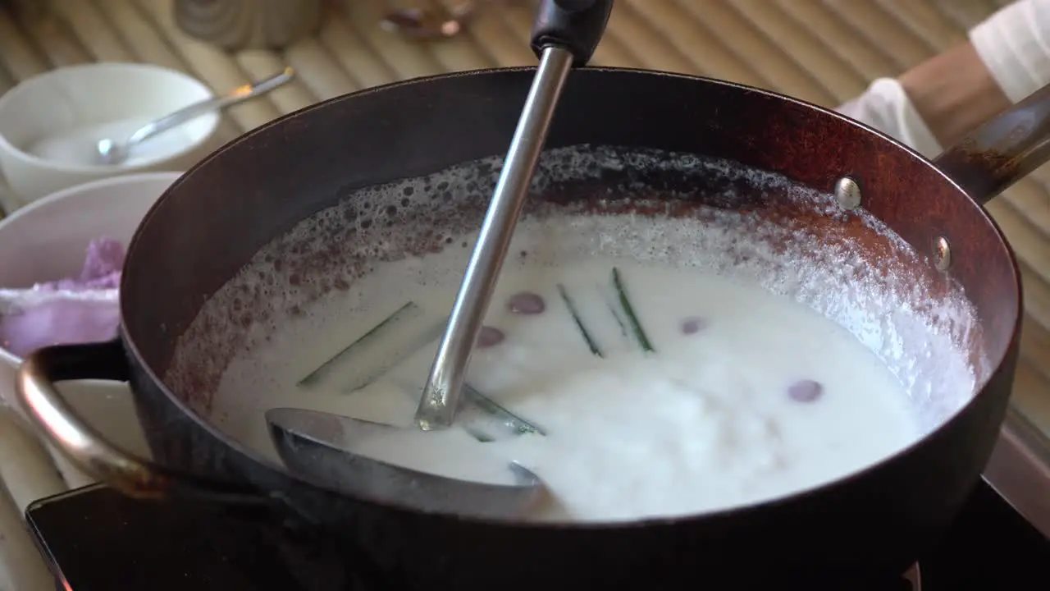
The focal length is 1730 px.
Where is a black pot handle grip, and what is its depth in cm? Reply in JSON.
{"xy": [96, 443], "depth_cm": 56.2}
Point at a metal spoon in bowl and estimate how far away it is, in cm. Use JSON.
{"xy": [385, 479], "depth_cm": 62.8}
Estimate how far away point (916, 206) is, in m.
0.735
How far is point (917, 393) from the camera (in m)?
0.754
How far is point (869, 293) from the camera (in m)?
0.790
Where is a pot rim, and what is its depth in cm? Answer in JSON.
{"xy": [592, 527], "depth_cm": 54.0}
